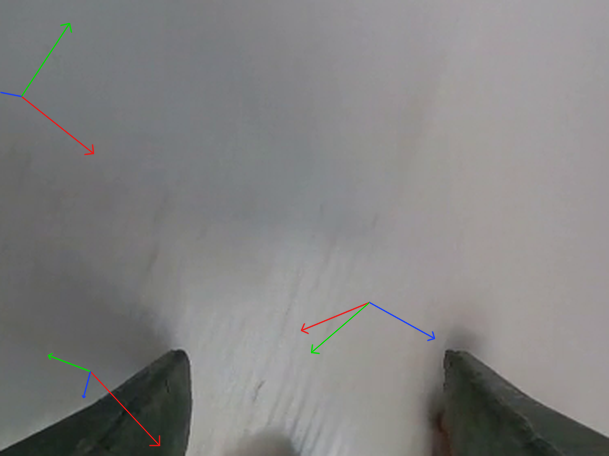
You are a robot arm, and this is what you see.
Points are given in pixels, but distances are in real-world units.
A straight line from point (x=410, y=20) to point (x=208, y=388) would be 11 centimeters long.
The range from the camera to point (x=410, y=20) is 17 centimeters.
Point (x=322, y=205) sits 17 centimeters from the camera.
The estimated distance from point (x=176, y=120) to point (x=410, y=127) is 7 centimeters.
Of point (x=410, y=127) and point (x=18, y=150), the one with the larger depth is point (x=410, y=127).
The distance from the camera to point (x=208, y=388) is 16 centimeters.
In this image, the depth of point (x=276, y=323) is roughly 17 centimeters.
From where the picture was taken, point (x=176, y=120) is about 14 centimeters away.
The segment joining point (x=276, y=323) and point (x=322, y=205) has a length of 3 centimeters.
